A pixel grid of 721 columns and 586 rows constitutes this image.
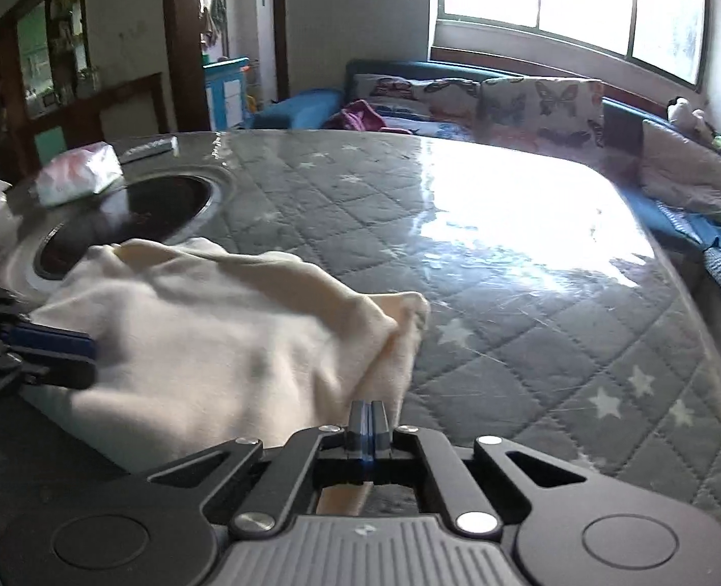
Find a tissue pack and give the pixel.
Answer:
[80,174]

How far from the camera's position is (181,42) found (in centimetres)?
188.8

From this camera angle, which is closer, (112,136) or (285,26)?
(285,26)

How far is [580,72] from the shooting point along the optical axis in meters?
1.918

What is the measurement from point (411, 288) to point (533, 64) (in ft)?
7.509

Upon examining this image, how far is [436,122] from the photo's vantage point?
1.625 metres

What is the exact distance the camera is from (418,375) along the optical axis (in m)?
0.199

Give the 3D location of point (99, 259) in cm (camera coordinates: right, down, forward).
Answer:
(-20.2, -3.0, 24.2)

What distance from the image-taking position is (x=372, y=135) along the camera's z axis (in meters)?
0.565

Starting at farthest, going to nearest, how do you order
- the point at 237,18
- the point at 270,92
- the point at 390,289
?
the point at 270,92
the point at 237,18
the point at 390,289

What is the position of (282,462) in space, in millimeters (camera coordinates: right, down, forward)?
(-18, 39, 80)

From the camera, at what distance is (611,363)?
0.657 ft

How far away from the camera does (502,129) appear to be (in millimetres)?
1582

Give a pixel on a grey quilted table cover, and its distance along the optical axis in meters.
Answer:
[544, 335], 0.222 meters

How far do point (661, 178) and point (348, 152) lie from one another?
181.5 cm

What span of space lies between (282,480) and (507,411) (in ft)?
0.471

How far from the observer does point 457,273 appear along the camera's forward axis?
0.890 feet

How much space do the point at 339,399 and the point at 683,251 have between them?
1.626 meters

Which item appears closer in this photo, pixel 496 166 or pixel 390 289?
pixel 390 289
